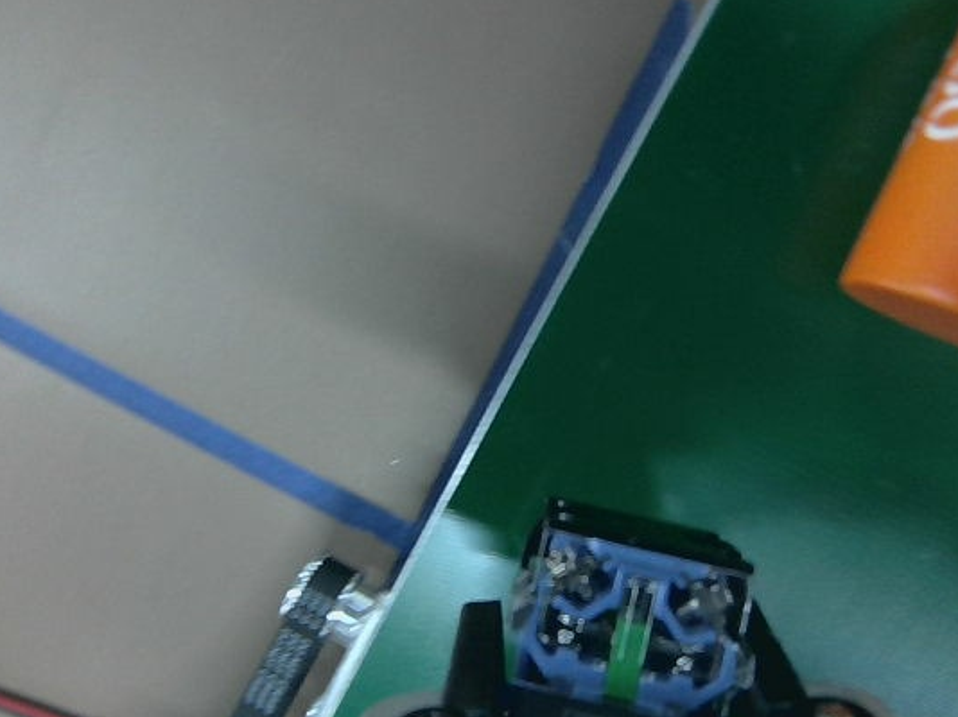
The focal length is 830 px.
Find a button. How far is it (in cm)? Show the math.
Pixel: (630, 626)
Opposite edges: (617, 699), (640, 592)
Size in the image = sqrt((640 - 617)^2 + (699 - 592)^2) = 109 px
Real size: about 1.8 cm
Distance from the camera = focal length * real size / size in the image = 830 * 1.8 / 109 = 13.7 cm
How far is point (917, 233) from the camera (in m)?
0.152
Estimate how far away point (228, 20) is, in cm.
26.2
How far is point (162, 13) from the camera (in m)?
0.264
